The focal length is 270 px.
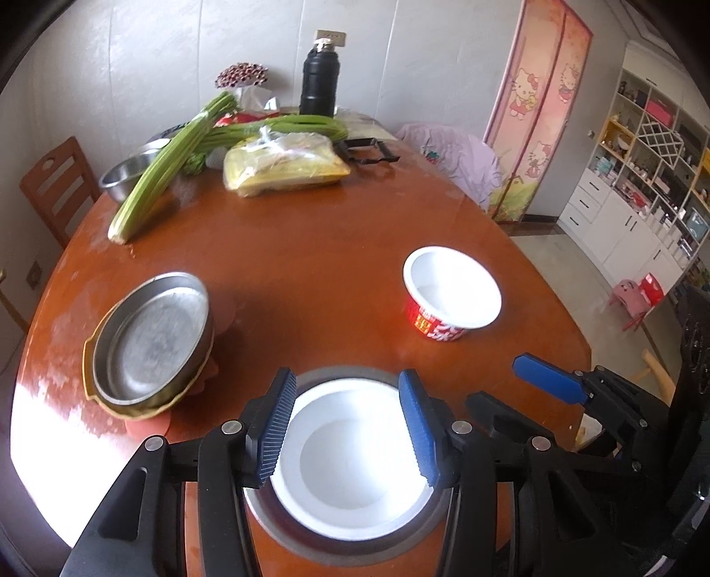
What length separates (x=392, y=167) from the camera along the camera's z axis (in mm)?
567

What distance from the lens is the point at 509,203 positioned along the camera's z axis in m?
1.879

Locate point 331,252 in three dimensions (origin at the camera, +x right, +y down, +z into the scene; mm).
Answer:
(-24, -66, 348)

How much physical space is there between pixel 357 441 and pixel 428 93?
148.0 centimetres

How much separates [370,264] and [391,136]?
2.094ft

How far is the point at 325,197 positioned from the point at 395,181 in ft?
0.566

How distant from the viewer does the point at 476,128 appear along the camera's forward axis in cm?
125.3

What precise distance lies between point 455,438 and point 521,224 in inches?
107.18

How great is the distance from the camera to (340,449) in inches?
7.61

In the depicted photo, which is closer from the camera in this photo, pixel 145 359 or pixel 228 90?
pixel 145 359

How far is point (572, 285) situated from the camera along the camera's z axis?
1.707 metres

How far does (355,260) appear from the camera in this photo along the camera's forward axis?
344 mm

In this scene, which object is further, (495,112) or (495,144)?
(495,144)

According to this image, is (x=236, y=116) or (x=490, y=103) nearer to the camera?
(x=236, y=116)

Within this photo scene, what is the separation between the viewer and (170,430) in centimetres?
18.3

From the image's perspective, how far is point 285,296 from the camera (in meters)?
0.294

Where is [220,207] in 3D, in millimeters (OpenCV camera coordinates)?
(-212, -158, 392)

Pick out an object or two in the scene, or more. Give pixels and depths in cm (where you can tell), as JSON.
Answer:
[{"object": "white bowl", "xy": [351, 453], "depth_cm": 19.3}, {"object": "bench", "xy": [310, 275], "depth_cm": 31.8}, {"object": "steel bowl", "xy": [310, 539], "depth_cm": 11.9}, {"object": "steel pan", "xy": [150, 337], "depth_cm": 20.5}, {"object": "yellow dish", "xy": [91, 377]}]
